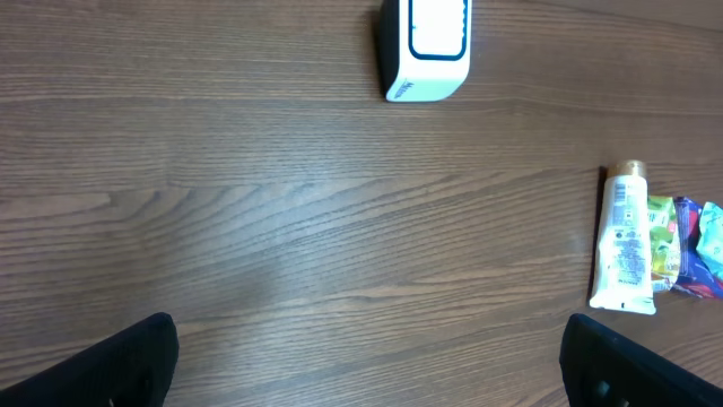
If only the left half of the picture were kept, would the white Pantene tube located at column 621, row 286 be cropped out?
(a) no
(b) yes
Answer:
(b) yes
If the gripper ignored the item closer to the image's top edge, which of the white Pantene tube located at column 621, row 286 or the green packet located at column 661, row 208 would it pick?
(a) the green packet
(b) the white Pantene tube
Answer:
(b) the white Pantene tube
